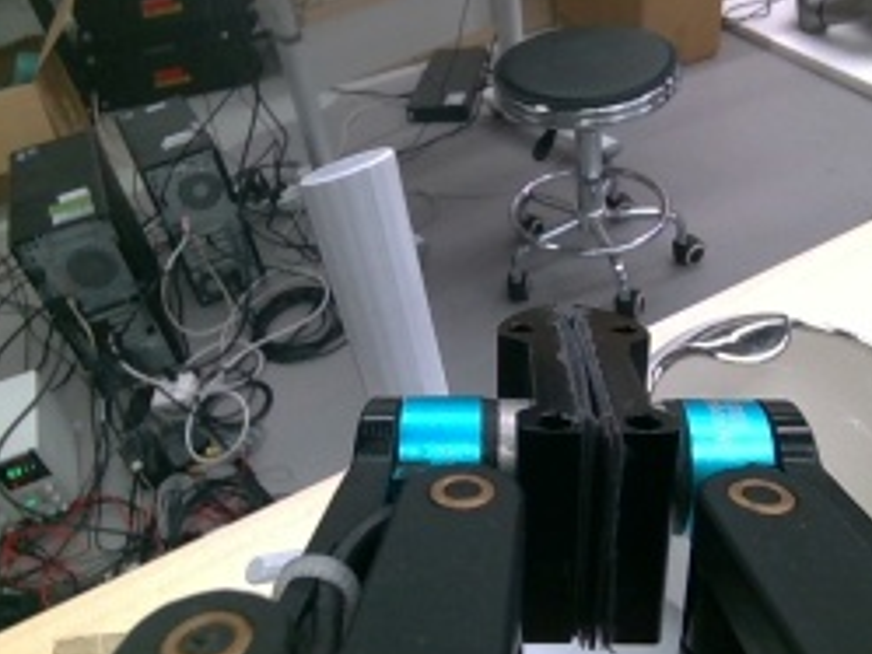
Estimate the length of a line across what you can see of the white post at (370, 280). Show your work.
Real span ≈ 1.9 cm
Endpoints: (332, 291), (417, 269)
Span in the image = √((417 - 332)² + (291 - 269)²) = 88 px
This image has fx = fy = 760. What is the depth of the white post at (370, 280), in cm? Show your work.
Distance = focal length · real span / span in the image = 760 · 1.9 / 88 = 16.4 cm
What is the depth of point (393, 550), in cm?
6.4
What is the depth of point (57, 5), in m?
2.240
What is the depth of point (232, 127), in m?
2.318
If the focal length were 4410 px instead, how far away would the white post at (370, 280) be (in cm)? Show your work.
Distance = focal length · real span / span in the image = 4410 · 1.9 / 88 = 95.2 cm
